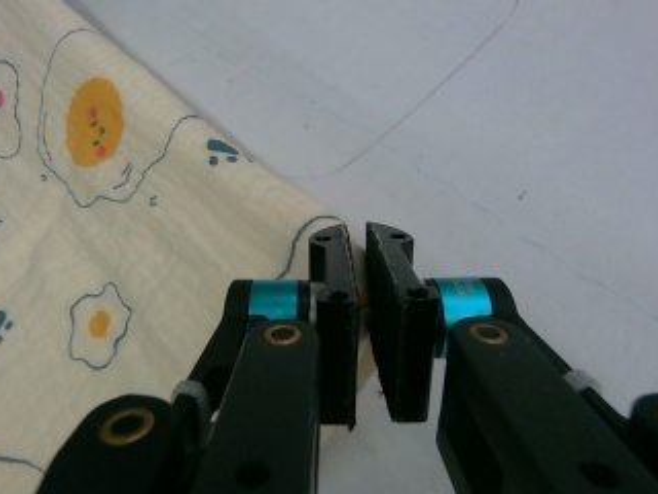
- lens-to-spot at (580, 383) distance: 6 centimeters.
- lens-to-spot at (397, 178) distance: 16 centimeters.
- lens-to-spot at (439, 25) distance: 20 centimeters.
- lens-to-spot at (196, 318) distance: 14 centimeters.
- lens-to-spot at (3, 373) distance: 16 centimeters.
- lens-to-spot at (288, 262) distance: 12 centimeters.
